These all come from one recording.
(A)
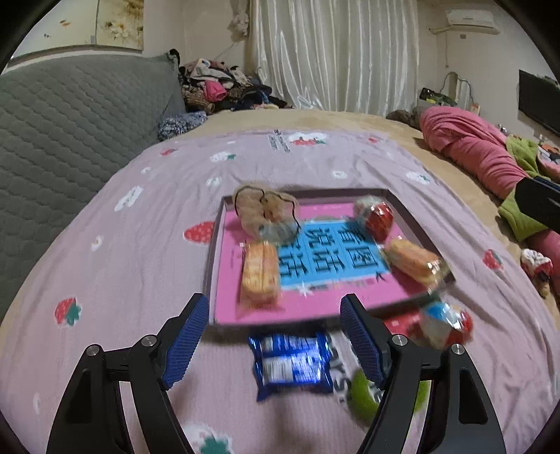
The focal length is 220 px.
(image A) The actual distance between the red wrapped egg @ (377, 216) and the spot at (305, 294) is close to 6.0 inches.
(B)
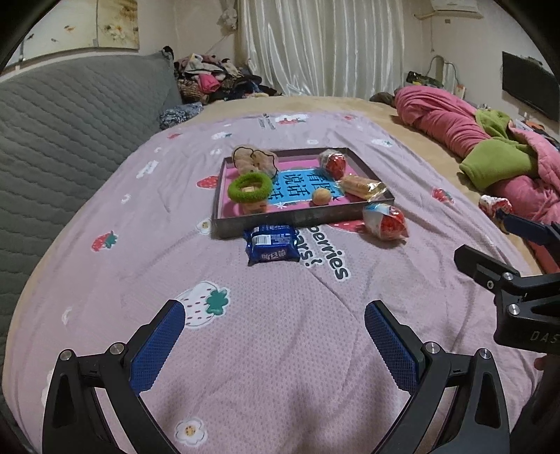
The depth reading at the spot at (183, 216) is 14.1 inches.
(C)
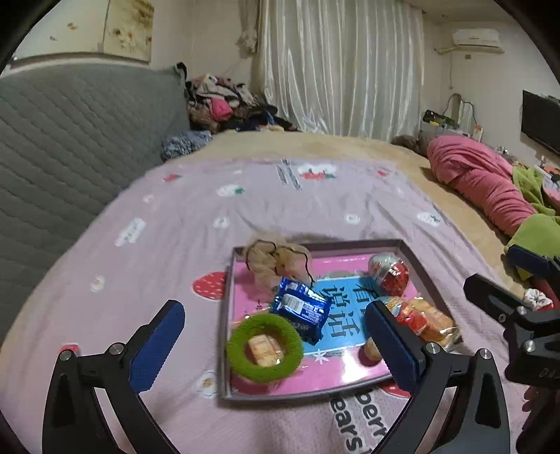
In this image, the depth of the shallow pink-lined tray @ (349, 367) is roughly 8.2 inches.
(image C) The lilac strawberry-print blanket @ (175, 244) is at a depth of 14.6 inches.
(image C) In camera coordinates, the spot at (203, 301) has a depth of 11.1 inches.
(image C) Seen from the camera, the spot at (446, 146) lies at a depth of 24.4 inches.
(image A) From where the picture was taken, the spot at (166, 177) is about 18.5 inches away.
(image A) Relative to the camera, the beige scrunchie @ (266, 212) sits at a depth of 12.1 inches.
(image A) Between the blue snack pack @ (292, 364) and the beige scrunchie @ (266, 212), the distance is 8.1 inches.
